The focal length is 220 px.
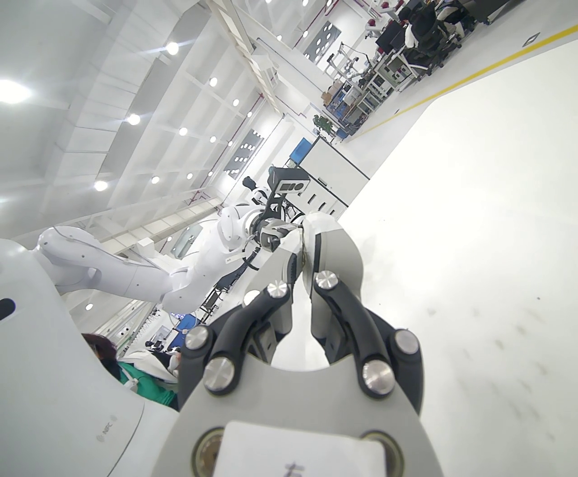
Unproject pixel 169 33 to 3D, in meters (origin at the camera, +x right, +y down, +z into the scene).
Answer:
(-1.848, -2.956, 2.999)

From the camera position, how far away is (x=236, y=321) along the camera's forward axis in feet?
0.236

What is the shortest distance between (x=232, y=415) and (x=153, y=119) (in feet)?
16.402

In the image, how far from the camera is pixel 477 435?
114 mm

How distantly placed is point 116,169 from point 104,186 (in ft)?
1.300

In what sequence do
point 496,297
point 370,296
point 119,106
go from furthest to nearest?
point 119,106, point 370,296, point 496,297

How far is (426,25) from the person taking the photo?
324.7 cm

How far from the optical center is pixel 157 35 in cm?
287.2

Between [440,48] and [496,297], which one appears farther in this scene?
[440,48]

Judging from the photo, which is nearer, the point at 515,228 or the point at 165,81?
the point at 515,228

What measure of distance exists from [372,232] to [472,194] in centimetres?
18.4

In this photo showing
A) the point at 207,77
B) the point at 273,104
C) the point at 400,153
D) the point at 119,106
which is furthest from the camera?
the point at 273,104

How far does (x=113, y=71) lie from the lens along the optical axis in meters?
2.692

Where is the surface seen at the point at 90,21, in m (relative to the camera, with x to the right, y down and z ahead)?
(-2.305, -2.374, 2.070)

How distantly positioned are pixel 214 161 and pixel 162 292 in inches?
253.13

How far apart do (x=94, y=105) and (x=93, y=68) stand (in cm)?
51.5

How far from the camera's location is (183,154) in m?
5.189

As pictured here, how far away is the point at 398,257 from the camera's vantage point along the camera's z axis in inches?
11.73

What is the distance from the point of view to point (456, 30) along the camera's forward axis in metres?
3.331

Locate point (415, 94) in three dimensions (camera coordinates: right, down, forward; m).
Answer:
(2.282, -2.455, 3.796)

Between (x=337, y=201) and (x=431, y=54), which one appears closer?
(x=337, y=201)

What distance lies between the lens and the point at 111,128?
324.9cm

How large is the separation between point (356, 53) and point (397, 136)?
13.516ft
